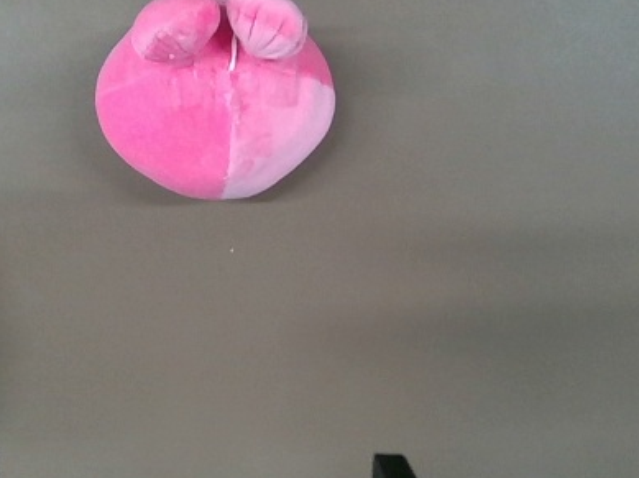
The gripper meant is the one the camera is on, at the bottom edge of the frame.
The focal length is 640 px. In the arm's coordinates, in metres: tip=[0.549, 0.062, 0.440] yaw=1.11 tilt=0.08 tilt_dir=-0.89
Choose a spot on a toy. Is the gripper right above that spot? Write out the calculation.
Toy: at (214, 96)
Going straight down, the gripper lands at: (233, 214)
Error right in the picture ≈ -0.008 m
Error up in the picture ≈ 0.104 m
Picture right, in the arm's axes = (cos(yaw), sin(yaw)) = (cos(1.11), sin(1.11)) = (0.445, 0.896)
Picture up, in the arm's axes = (-sin(yaw), cos(yaw)) = (-0.896, 0.445)
Move = error right · picture right + error up · picture up = -0.008 · (0.445, 0.896) + 0.104 · (-0.896, 0.445) = (-0.097, 0.039) m
Target = tip + move = (0.549, 0.062) + (-0.097, 0.039) = (0.452, 0.101) m
Distance to move = √((-0.097)² + 0.039²) = 0.105 m
Lined up (within 0.02 m)? 0.105 ≥ 0.02, so no
